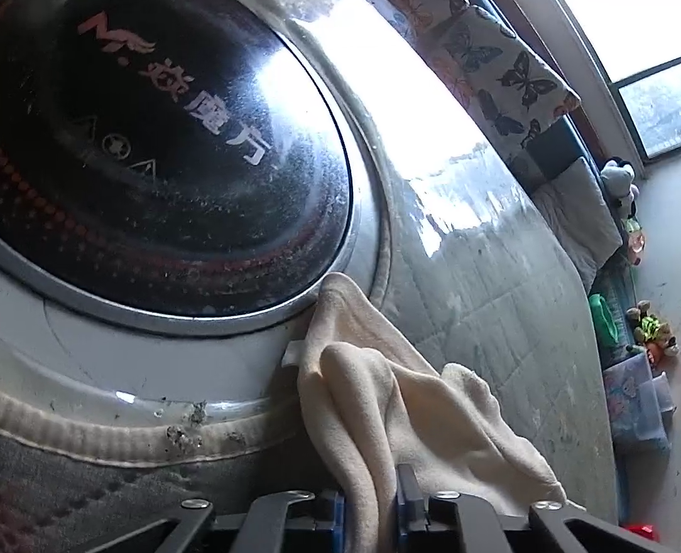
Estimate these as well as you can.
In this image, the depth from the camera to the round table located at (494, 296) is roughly 36.0 centimetres.
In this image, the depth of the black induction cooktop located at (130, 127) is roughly 16.9 centimetres.
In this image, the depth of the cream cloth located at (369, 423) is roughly 14.1 centimetres.
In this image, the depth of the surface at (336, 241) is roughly 23.7 centimetres.
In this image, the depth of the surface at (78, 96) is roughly 15.4 centimetres.
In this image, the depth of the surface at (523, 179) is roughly 203.7 centimetres.
